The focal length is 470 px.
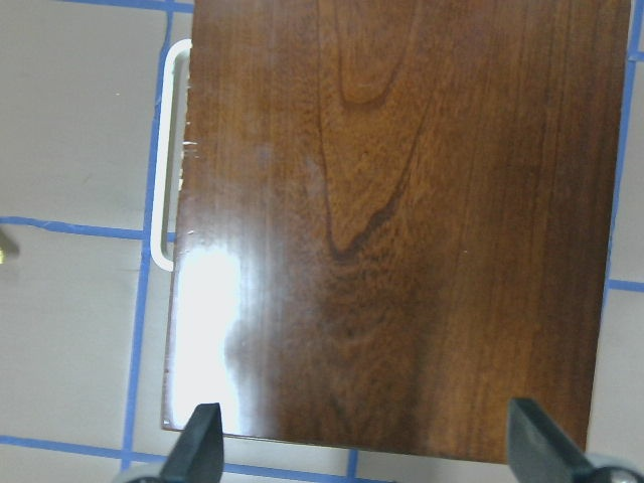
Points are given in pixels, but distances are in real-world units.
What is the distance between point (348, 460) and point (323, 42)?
429mm

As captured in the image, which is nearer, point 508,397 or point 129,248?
point 508,397

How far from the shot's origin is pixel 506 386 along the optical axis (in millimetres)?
280

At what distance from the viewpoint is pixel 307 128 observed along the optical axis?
274 millimetres

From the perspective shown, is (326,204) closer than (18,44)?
Yes

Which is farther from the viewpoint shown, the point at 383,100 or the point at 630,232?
the point at 630,232

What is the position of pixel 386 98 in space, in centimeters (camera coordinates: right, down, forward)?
(3.3, -8.3, 27.3)

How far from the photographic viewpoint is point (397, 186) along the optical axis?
275mm

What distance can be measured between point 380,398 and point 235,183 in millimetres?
154

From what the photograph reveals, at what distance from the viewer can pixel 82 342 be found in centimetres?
51.0

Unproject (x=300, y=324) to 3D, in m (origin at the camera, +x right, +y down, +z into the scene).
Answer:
(-0.018, 0.050, 0.280)

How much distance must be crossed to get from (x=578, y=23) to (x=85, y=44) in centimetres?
45.8

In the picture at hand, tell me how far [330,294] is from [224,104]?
0.419 ft

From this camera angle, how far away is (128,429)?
0.517 metres

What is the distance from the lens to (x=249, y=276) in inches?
10.99

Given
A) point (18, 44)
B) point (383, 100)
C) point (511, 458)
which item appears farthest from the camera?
point (18, 44)

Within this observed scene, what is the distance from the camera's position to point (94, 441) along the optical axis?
1.701 feet

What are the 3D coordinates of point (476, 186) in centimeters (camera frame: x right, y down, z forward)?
(8.5, -3.2, 27.4)

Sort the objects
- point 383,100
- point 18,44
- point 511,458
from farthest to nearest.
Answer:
1. point 18,44
2. point 383,100
3. point 511,458

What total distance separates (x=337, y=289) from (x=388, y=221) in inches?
1.96

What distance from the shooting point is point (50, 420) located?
517 mm

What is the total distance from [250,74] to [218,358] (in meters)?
0.169

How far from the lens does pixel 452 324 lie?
10.96 inches
